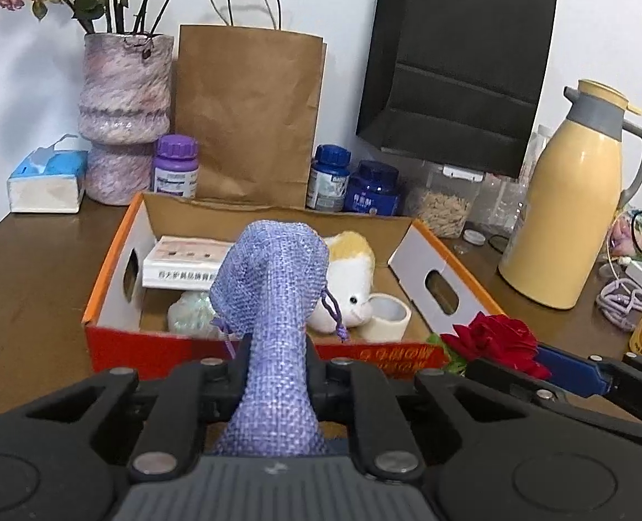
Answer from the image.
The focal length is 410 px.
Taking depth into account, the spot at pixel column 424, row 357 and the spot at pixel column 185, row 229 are 29 centimetres apart.
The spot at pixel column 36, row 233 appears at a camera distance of 42 centimetres.
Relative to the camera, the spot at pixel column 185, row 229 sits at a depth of 44 centimetres.
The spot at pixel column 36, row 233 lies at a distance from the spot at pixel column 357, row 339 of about 40 centimetres.
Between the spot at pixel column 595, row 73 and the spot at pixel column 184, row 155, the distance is 83 centimetres.
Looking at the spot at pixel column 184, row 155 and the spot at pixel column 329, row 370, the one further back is the spot at pixel column 184, row 155.
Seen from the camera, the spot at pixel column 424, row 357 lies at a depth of 29 centimetres.
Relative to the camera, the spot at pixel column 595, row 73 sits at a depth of 67 centimetres.
